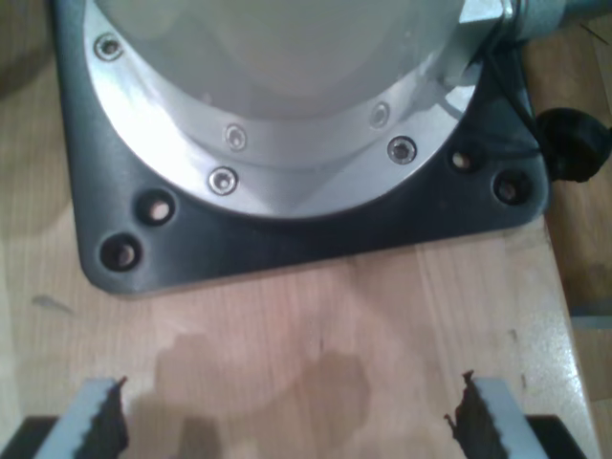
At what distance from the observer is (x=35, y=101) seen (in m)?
0.188

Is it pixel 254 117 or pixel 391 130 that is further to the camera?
pixel 391 130

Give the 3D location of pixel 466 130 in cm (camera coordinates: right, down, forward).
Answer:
(4.9, -3.2, 18.2)

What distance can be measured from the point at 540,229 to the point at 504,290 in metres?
0.023

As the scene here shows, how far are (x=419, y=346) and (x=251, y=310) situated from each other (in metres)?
0.052

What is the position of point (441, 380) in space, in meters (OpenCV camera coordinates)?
(0.040, 0.044, 0.176)

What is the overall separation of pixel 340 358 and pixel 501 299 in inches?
2.06

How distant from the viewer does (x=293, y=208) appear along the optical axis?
0.550 ft

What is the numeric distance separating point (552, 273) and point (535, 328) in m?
0.018

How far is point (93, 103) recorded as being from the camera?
0.595ft

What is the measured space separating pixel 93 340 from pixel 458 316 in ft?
0.363

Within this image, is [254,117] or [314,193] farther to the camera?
[314,193]

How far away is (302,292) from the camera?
17.9cm

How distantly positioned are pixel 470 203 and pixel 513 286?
0.094 ft

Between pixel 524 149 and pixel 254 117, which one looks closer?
pixel 254 117

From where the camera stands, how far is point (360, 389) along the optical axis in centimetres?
17.5

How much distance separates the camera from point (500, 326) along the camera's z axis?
0.586 ft

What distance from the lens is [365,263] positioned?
0.181 meters

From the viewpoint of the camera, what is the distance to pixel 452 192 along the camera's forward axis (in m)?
0.179

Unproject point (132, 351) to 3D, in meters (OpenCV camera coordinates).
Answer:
(-0.052, 0.035, 0.176)

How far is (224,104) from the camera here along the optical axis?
136mm
